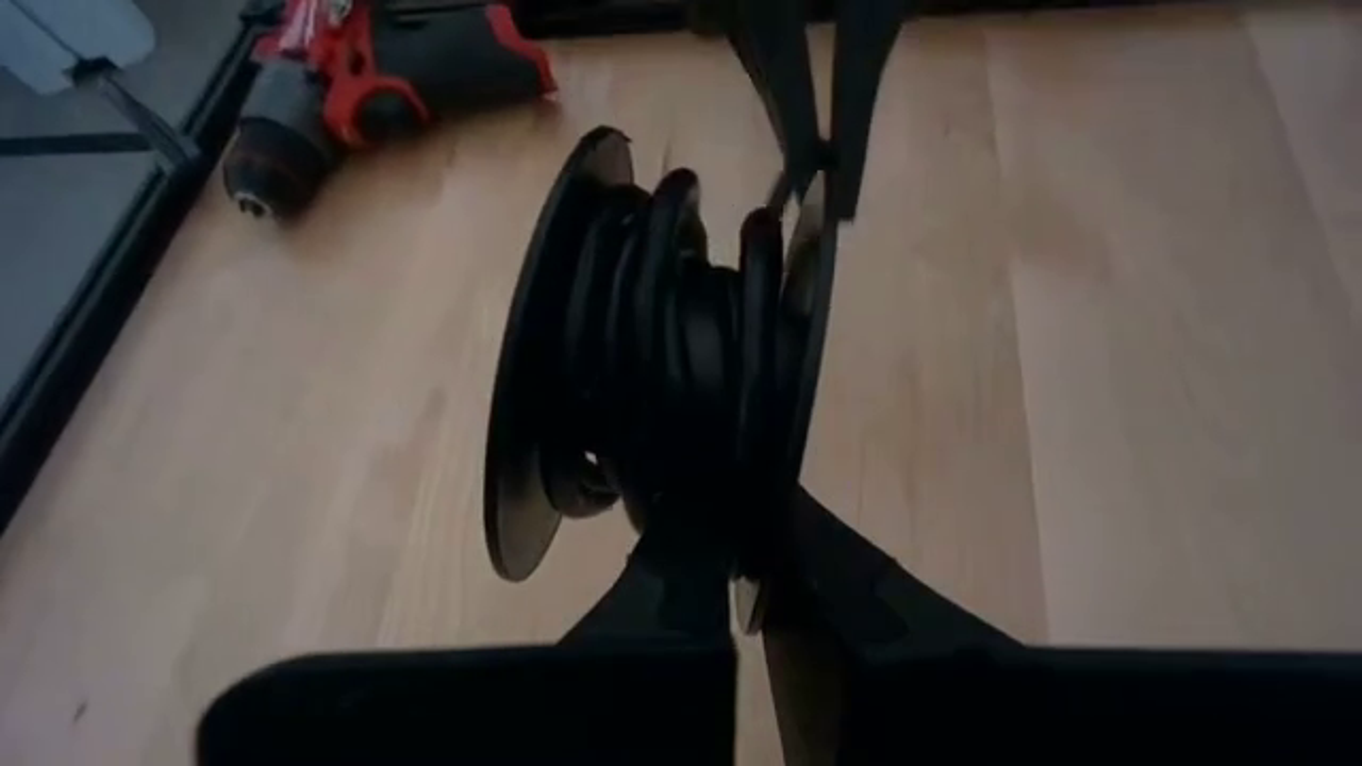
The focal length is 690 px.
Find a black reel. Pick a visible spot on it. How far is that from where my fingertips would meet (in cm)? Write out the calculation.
Where the fingertips would meet: pixel (749, 509), depth ≈ 11.0 cm
Black reel: pixel (660, 343), depth ≈ 9.8 cm
Ahead = object depth - fingertip depth = 9.8 - 11.0 = -1.2 cm
Right of the fingertips ≈ -1.4 cm
Down from the fingertips ≈ -2.5 cm
Straight-line distance = sqrt(ahead^2 + right^2 + down^2) = sqrt((-1.2)^2 + (-1.4)^2 + (-2.5)^2) = 3.1 cm
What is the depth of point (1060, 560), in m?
0.25
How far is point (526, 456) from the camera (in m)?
0.10
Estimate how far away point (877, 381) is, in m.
0.30
